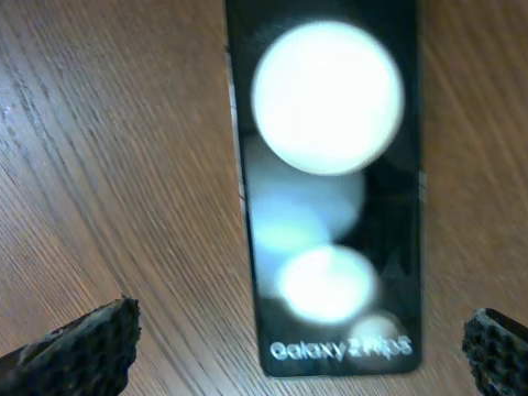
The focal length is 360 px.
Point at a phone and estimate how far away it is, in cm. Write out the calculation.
Pixel: (325, 59)
Endpoints: (241, 190), (423, 181)
Apparent span = sqrt((423 - 241)^2 + (190 - 181)^2) = 182 px
True span ≈ 7.5 cm
Depth = focal length * true span / apparent span = 360 * 7.5 / 182 = 14.8 cm
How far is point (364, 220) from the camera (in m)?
0.148
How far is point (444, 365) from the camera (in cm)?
16.5
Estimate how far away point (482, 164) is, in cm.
15.1
